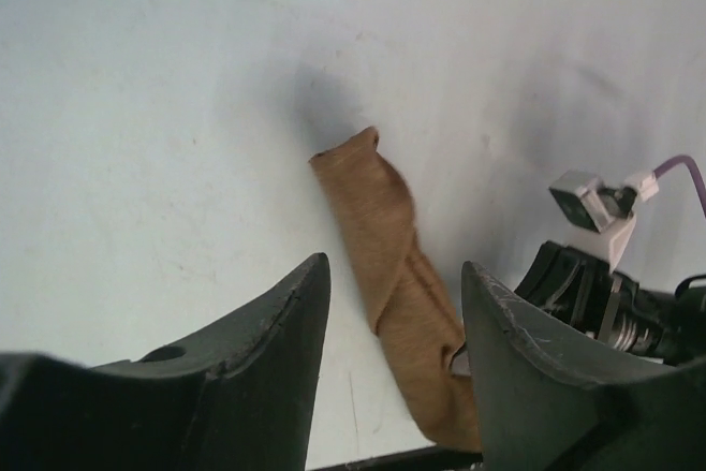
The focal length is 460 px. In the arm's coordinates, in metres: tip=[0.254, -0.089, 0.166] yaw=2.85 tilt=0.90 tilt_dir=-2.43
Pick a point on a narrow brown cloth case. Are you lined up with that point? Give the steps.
Narrow brown cloth case: pixel (413, 320)
Going straight down, the gripper lands at: (246, 211)
Offset right in the image ~ 0.099 m
Offset up in the image ~ -0.081 m
Image right, in the arm's axes = (cos(yaw), sin(yaw)) = (cos(2.85), sin(2.85)) = (-0.958, 0.287)
Image up, in the arm's axes = (-sin(yaw), cos(yaw)) = (-0.287, -0.958)
Move = offset right * image right + offset up * image up = 0.099 * (-0.958, 0.287) + (-0.081) * (-0.287, -0.958) = (-0.072, 0.106) m
Target = tip + move = (0.254, -0.089) + (-0.072, 0.106) = (0.182, 0.017) m
Length of the move = sqrt((-0.072)**2 + 0.106**2) = 0.128 m
Lined up (within 0.02 m)? 0.128 >= 0.02, so no
